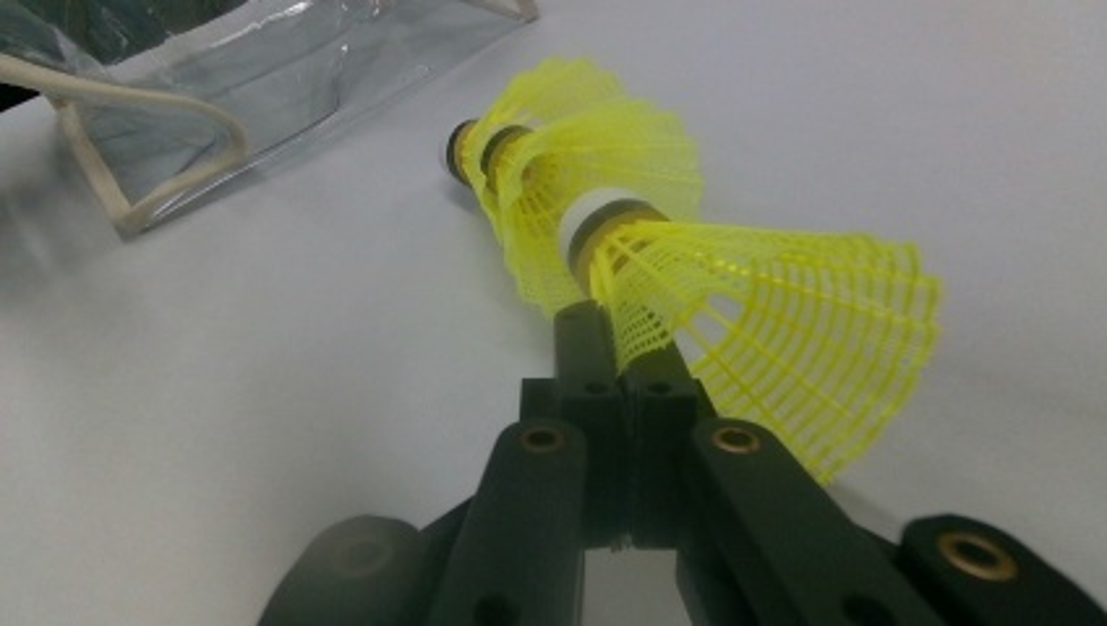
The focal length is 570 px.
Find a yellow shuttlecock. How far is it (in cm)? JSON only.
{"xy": [795, 311], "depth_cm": 12.4}
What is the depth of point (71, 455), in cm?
18.6
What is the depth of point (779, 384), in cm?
12.5
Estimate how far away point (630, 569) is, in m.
0.129
